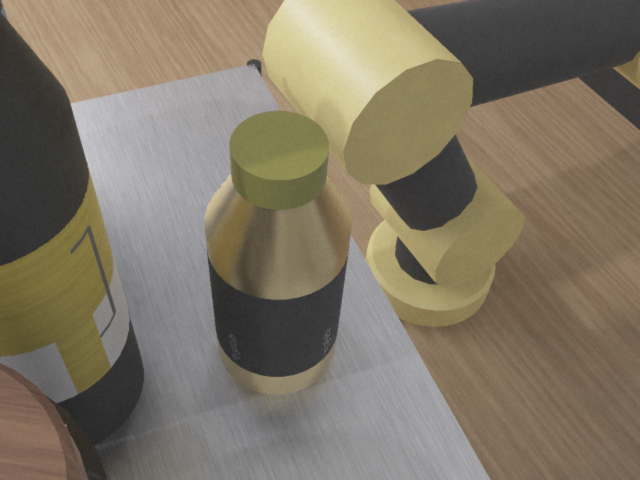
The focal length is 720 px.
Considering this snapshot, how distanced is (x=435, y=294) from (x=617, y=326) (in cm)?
18.1

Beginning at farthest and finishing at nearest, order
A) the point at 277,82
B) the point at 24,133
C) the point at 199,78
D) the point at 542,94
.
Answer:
the point at 542,94, the point at 277,82, the point at 199,78, the point at 24,133

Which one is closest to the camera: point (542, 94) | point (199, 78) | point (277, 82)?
point (199, 78)

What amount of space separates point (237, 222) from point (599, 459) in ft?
1.591

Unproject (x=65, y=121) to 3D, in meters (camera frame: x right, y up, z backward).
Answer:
(-0.064, 0.030, -0.183)

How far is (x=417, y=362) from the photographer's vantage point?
304 mm

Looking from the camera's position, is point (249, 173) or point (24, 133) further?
point (249, 173)

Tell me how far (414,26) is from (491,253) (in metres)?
0.258

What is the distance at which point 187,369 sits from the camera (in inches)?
11.67

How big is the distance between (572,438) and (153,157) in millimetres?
431

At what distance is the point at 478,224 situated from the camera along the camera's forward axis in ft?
1.852

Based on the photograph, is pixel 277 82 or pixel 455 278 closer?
pixel 277 82

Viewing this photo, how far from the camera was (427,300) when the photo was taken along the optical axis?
2.105 feet

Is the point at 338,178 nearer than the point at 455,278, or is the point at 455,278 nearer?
the point at 455,278

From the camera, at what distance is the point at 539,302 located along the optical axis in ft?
2.263

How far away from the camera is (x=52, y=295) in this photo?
0.667ft

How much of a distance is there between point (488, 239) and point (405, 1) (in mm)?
517

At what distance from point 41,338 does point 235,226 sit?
0.066 m

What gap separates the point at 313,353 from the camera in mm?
275

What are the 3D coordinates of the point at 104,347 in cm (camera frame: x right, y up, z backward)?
(-7.2, -3.6, -24.0)

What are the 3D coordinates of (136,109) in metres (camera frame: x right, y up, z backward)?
(-0.100, 0.071, -0.393)

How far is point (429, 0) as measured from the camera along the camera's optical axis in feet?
3.277

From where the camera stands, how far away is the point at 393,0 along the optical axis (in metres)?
0.439
